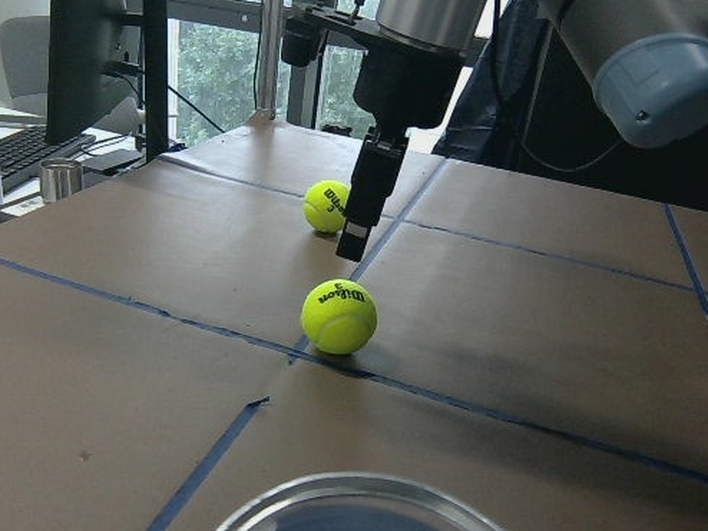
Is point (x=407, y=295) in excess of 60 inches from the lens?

Nope

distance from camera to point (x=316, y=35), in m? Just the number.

0.526

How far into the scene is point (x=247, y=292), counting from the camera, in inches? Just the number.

27.1

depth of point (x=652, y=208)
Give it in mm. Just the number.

1196

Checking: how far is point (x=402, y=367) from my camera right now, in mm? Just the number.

604

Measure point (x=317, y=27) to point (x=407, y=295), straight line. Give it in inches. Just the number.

12.7

